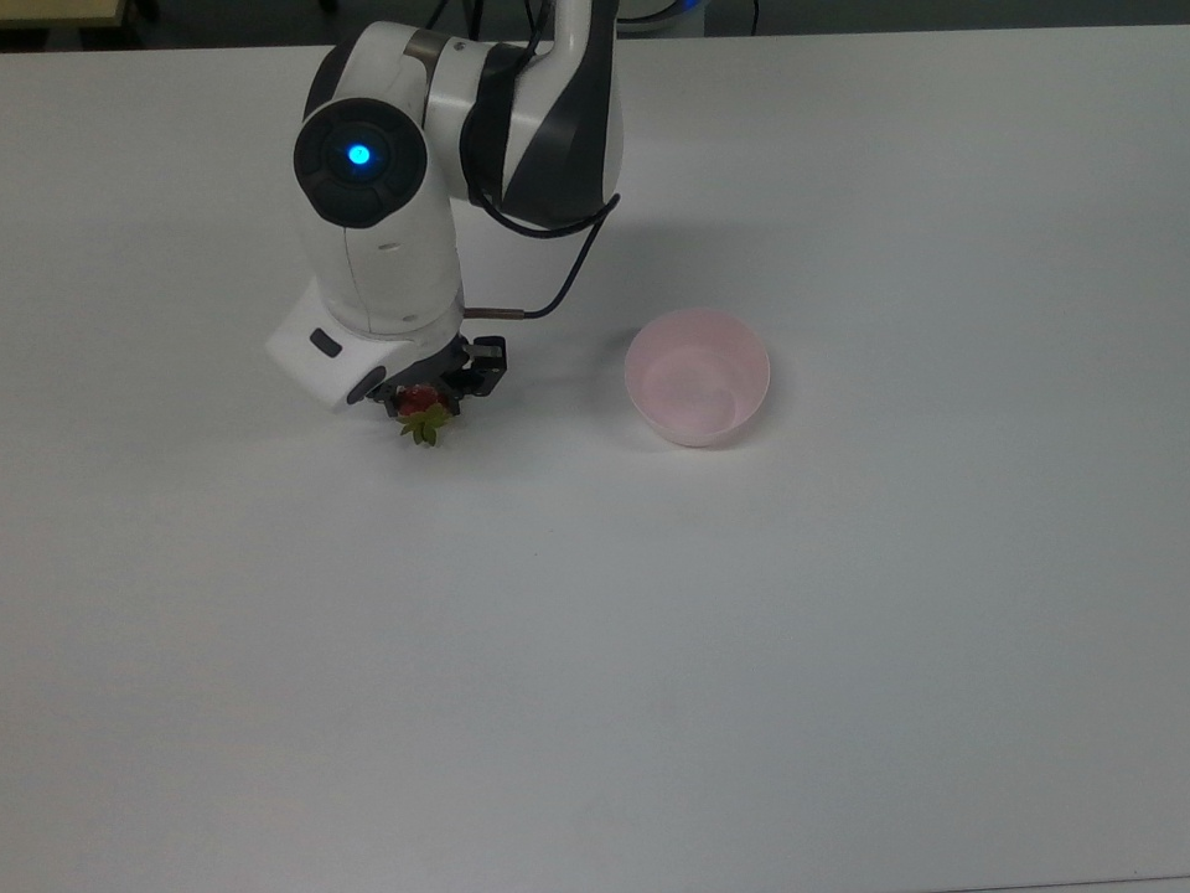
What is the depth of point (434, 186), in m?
0.598
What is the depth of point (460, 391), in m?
0.869
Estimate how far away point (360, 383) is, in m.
0.698
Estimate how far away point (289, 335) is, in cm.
69.9
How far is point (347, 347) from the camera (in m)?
0.696
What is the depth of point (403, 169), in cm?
58.5
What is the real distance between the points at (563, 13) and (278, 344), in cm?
27.1
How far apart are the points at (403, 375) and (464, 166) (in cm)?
17.4
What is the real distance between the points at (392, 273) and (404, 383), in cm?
17.2
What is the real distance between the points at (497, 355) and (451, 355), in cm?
5.5
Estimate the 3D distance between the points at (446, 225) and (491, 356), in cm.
21.1
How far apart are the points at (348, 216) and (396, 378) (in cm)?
20.6
